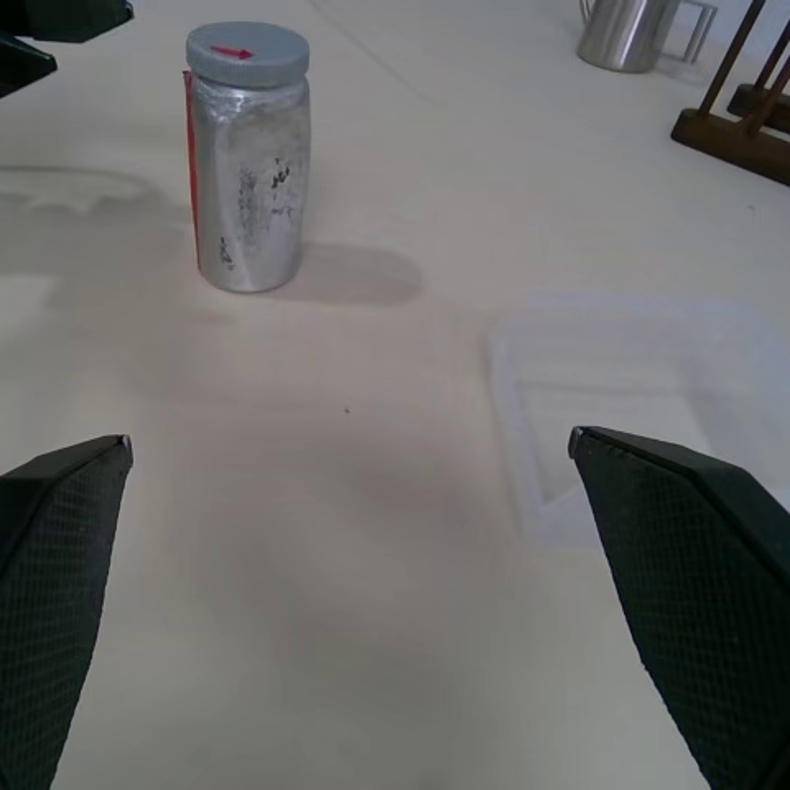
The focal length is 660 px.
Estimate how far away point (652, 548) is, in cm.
8.1
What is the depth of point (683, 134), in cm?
47.2
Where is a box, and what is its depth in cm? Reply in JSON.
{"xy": [678, 405], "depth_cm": 27.7}
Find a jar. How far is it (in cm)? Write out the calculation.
Pixel: (246, 167)
Edge pixels: (190, 157), (310, 157)
Size in the image = 310 − 190 = 120 px
True size ≈ 5.1 cm
Depth = focal length × true size / size in the image = 660 × 5.1 / 120 = 28.0 cm
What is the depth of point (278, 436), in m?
0.253
